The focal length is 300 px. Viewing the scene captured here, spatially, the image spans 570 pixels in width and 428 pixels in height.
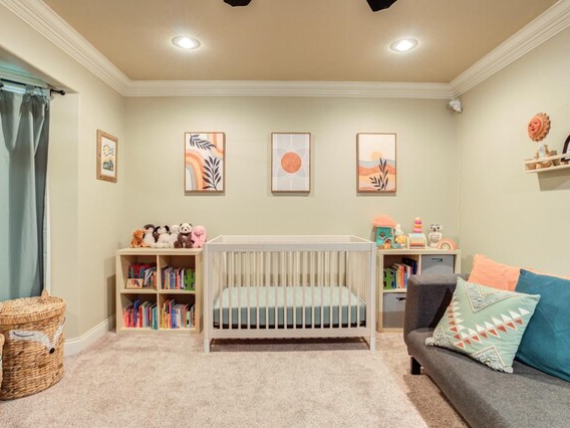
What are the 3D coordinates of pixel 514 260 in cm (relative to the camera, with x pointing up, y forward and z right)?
(-36, 236, 175)

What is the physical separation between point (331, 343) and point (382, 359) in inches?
17.1

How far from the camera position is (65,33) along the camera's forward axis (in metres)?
2.09

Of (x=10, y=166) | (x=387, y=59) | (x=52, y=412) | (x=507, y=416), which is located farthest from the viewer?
(x=387, y=59)

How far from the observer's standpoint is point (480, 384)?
135cm

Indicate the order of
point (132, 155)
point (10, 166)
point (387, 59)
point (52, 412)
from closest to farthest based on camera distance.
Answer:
point (52, 412) → point (10, 166) → point (387, 59) → point (132, 155)

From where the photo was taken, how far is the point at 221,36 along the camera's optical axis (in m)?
2.22

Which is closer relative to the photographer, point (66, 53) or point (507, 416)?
point (507, 416)

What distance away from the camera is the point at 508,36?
226 centimetres

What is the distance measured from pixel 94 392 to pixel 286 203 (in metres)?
2.11

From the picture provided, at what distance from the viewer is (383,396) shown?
185cm

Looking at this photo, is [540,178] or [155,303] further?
[155,303]

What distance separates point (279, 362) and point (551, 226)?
6.79ft

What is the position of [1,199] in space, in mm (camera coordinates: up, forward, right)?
(94, 1931, -1844)

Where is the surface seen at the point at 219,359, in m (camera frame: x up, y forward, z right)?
(-1.09, 2.28, -0.50)

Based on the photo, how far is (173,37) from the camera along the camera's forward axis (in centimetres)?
223

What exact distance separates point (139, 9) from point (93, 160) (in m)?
1.25

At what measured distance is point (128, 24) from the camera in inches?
81.1

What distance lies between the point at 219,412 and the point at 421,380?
4.32 ft

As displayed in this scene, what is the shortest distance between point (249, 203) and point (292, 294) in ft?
3.40

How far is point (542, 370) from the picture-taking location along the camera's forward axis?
4.75ft

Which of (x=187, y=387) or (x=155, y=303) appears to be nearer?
(x=187, y=387)

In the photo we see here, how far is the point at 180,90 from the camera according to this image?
3.02 metres
